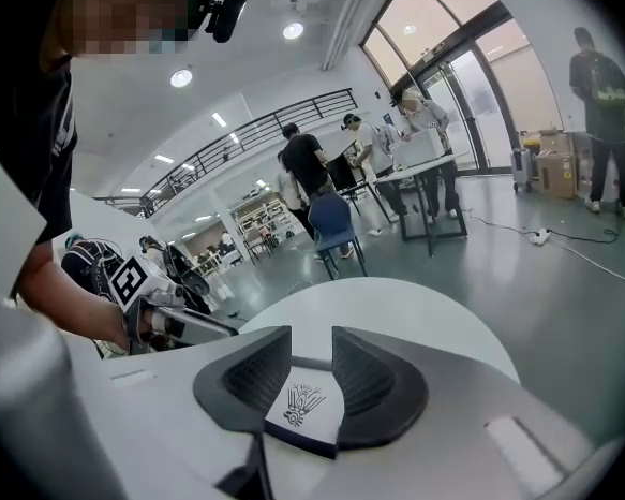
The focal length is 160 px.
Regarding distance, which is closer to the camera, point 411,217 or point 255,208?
point 411,217

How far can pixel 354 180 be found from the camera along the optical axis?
2208 mm

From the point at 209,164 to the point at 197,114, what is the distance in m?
2.26

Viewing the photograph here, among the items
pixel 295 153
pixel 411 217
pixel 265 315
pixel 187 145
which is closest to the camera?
pixel 265 315

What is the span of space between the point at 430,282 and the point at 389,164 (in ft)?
5.34

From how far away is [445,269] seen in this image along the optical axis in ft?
3.44

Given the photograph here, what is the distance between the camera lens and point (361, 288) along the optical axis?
321 mm

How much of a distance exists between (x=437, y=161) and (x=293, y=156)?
1355 mm

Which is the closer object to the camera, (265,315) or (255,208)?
(265,315)

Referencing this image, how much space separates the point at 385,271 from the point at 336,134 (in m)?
4.92

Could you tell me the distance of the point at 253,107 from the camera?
13.579ft

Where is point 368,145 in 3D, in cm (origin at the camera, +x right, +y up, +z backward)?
(71.8, 133.9, -181.1)

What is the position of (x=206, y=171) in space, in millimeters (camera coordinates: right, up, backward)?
(-3343, 2475, -4274)

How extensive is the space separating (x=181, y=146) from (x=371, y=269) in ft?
28.11

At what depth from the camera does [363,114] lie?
4.09 m

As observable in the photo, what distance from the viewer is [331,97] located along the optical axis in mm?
4054

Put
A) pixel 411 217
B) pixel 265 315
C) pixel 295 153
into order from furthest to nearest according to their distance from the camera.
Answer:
1. pixel 411 217
2. pixel 295 153
3. pixel 265 315

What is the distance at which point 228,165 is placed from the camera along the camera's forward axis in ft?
13.20

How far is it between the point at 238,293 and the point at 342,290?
285.7cm

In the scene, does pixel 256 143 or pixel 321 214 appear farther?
pixel 256 143

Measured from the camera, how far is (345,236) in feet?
4.68

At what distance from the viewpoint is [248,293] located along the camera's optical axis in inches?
100.63

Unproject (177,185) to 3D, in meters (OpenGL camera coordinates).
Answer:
(-4.496, 2.145, -4.257)
